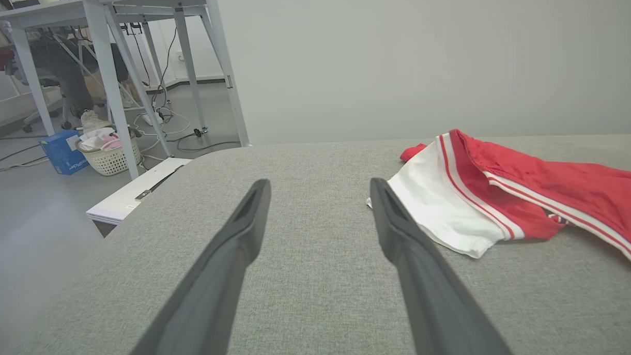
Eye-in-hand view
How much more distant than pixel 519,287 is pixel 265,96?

around 488 mm

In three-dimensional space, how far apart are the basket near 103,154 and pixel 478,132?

around 1508 mm

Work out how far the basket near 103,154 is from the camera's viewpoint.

around 1132 mm

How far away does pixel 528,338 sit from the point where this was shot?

around 183 mm

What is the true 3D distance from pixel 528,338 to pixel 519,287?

around 42 mm

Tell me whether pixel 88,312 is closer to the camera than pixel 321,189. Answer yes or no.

yes

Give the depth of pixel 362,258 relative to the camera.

around 250 mm

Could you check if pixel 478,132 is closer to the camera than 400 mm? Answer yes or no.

no

